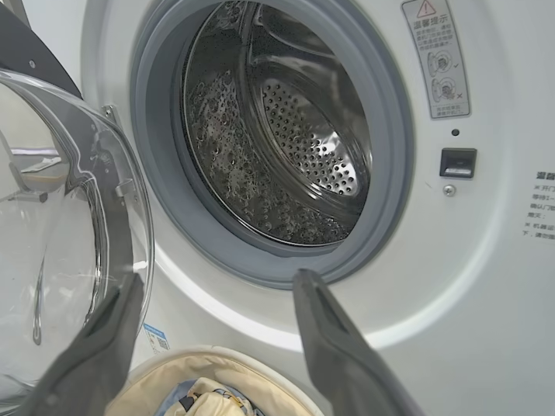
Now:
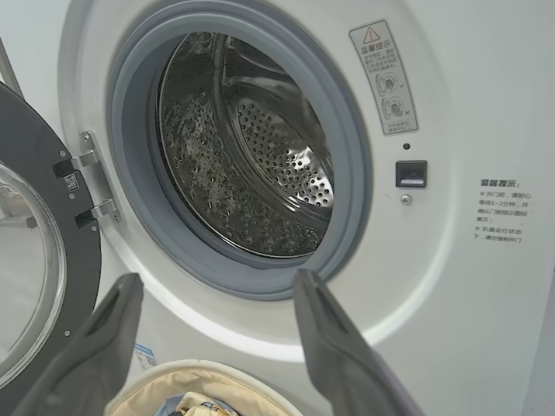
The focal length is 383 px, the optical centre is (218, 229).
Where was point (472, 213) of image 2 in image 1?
[523, 207]
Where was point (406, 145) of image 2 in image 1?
[455, 131]
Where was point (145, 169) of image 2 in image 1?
[167, 148]
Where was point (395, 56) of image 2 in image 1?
[451, 32]
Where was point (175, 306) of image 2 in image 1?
[191, 290]
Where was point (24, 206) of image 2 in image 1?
[42, 181]
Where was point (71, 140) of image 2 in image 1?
[95, 114]
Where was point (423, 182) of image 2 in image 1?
[470, 172]
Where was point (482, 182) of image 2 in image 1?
[538, 175]
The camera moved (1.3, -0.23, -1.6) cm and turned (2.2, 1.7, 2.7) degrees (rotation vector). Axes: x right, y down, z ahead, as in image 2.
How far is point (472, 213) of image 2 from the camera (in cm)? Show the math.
Same point in image 1: (523, 207)
Lens distortion: too large to triangulate
Depth by eye ≈ 27.5 cm
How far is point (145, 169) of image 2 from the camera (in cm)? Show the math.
Same point in image 1: (167, 148)
Lens distortion: small
With the camera's turn undone = (167, 148) rotated by (-2.2, -1.7, -2.7) degrees = (152, 166)
Disparity in x = 152 − 145 = 7 px, too small to triangulate
Depth by eye ≈ 53.7 cm
